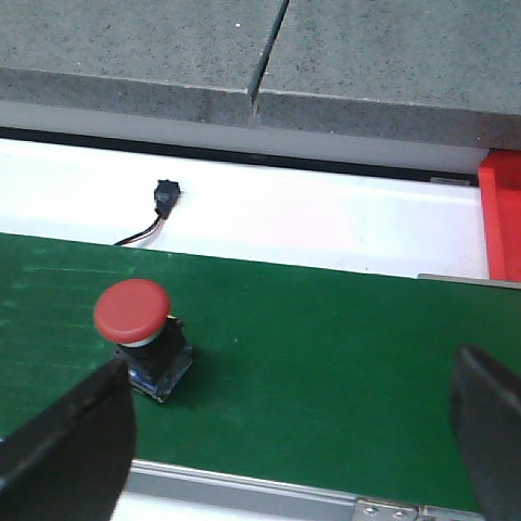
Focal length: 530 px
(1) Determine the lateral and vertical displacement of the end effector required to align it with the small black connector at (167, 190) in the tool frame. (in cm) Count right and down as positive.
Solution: (-11.9, 5.6)
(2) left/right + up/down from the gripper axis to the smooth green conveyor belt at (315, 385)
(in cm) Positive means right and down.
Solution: (1.3, 12.0)
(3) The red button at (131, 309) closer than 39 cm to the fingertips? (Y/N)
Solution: Y
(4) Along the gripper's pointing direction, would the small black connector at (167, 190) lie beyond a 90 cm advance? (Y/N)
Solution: N
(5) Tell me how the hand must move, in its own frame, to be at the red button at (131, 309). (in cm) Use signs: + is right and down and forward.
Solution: (-8.0, 5.0, 13.7)
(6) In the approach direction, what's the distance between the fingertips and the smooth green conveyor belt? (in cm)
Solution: 17.6
